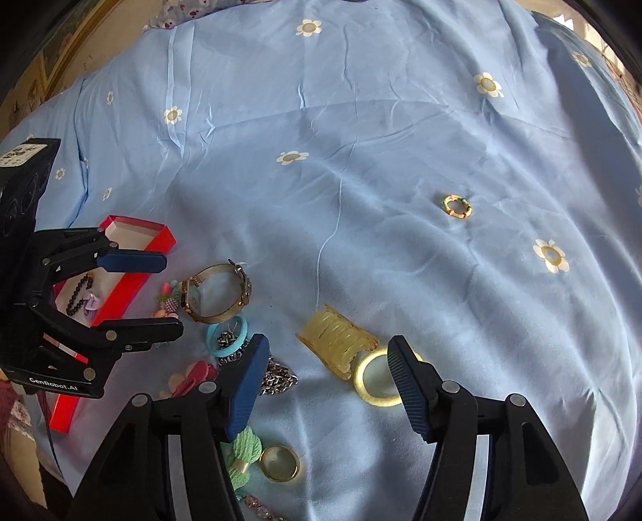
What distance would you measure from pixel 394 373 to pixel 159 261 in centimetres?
18.2

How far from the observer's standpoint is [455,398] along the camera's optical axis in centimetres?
6.6

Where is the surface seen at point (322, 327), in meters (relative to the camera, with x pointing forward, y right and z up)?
(0.132, -0.002, -0.028)

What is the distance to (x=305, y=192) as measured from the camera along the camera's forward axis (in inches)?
9.88

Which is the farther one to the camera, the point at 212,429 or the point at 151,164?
the point at 151,164

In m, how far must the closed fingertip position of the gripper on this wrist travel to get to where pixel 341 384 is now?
0.029

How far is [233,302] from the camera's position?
0.606ft

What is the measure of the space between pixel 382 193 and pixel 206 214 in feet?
0.660

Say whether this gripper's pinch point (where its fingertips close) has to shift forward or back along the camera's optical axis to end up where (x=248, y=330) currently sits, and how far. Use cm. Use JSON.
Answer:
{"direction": "forward", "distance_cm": 3.8}

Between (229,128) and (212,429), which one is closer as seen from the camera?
(212,429)

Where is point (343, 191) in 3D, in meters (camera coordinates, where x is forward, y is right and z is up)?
(0.236, 0.018, 0.083)

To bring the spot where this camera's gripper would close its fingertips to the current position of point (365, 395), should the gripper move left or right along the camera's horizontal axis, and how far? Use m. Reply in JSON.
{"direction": "right", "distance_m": 0.021}

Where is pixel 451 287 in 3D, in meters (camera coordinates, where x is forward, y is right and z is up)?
(0.151, 0.084, -0.009)

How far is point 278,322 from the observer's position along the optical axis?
0.168 meters

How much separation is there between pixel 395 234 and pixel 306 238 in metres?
0.072

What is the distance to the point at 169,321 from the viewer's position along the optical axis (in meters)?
0.125

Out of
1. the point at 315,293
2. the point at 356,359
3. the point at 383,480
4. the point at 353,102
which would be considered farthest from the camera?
the point at 353,102

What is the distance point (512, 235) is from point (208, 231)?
309 mm

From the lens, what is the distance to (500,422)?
0.055 meters

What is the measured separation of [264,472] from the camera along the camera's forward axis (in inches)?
4.00

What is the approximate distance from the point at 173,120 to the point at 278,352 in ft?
1.692

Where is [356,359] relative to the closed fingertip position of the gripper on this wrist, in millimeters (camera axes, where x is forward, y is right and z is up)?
(6, 17, -12)

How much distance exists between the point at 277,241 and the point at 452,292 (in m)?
0.144

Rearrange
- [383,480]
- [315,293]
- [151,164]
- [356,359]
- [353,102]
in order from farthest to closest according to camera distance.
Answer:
[151,164] > [353,102] > [315,293] > [356,359] > [383,480]

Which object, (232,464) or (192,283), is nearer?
(232,464)

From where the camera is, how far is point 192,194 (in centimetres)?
29.9

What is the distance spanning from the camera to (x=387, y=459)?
99 mm
